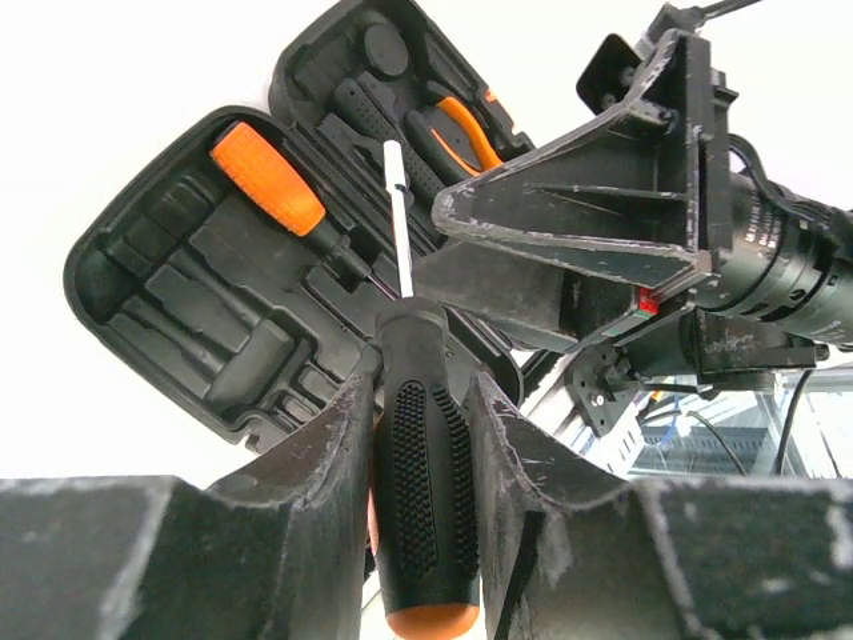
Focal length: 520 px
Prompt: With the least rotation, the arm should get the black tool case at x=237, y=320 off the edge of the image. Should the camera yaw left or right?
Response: right

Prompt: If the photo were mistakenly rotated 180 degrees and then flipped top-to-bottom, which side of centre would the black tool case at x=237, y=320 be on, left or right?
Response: right

